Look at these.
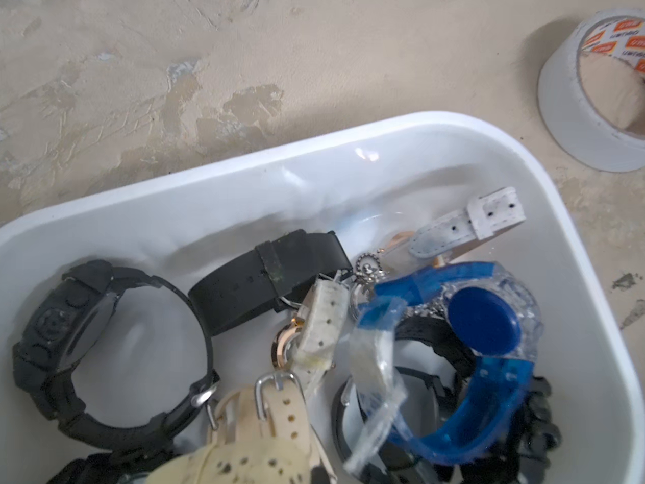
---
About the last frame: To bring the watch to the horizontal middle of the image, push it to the right.
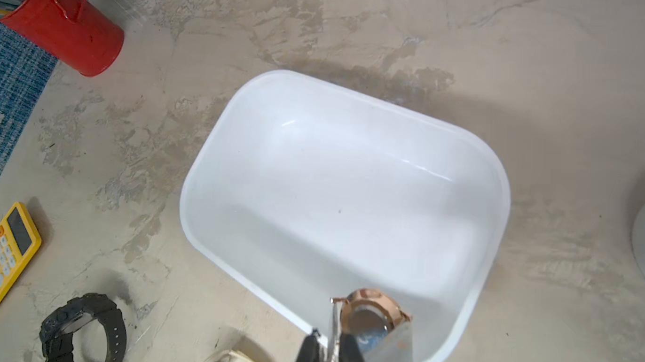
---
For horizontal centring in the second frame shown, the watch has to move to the right.
